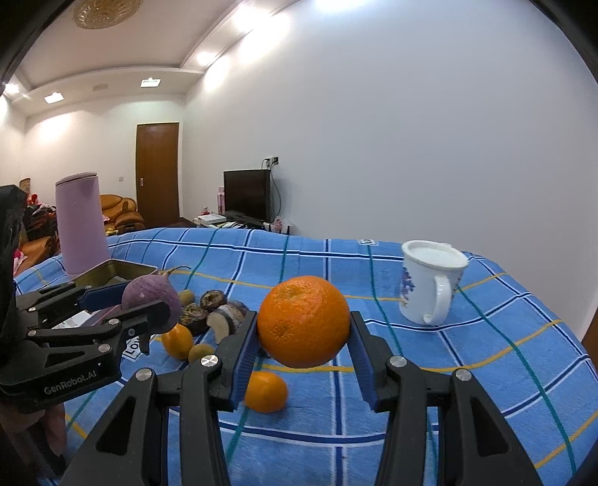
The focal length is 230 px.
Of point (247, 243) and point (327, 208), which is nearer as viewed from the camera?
point (247, 243)

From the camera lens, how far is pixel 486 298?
269 millimetres

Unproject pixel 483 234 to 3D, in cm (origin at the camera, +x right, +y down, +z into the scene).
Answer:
(89.2, -11.6, 86.7)

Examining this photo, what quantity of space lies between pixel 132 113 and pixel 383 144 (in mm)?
4369

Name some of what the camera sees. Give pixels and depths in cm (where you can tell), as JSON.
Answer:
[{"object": "white mug", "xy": [430, 284], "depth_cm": 25.1}, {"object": "lilac tumbler", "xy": [80, 222]}, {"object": "blue cloth", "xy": [486, 374]}, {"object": "large orange", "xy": [304, 322], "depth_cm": 9.4}]

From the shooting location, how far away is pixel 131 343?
208 mm

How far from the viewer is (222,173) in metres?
2.540

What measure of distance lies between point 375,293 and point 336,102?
4.716 feet

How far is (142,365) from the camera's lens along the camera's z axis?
181mm

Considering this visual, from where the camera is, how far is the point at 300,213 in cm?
174.8

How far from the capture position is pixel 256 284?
0.366 metres

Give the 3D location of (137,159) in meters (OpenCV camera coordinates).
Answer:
(-2.975, -1.788, 3.085)

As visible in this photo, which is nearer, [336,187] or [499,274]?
[499,274]

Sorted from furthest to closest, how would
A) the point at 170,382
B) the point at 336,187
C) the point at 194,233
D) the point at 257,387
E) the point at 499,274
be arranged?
the point at 336,187, the point at 194,233, the point at 499,274, the point at 257,387, the point at 170,382

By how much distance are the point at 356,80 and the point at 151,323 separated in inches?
63.45

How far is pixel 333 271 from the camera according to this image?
0.383m

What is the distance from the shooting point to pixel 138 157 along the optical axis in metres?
3.095

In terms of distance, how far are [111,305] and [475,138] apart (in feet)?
4.388
